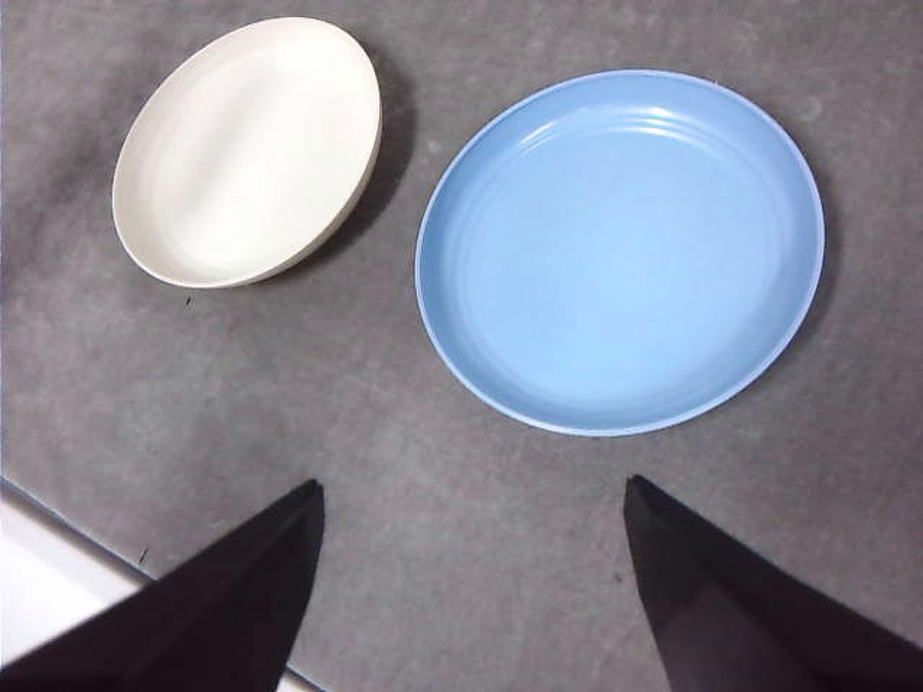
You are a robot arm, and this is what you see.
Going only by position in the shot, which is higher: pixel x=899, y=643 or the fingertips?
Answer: The fingertips.
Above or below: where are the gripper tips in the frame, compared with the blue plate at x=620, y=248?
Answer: Below.
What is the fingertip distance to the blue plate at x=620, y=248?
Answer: About 0.25 m.
